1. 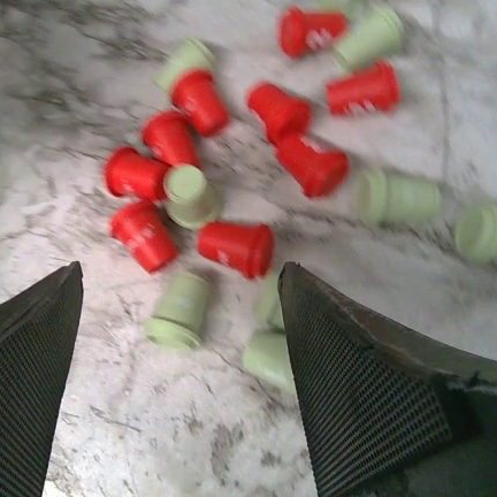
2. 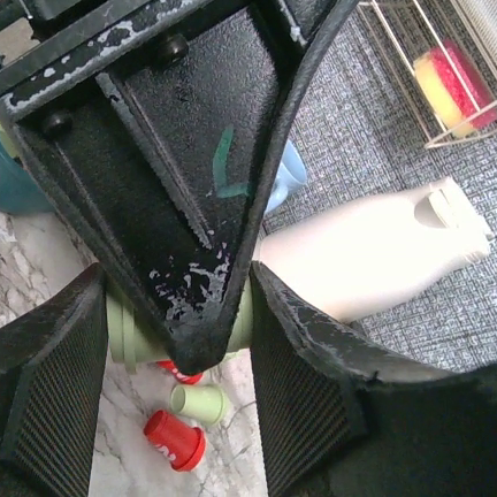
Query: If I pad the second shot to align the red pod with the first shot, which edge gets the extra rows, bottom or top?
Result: bottom
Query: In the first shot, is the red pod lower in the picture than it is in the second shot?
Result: no
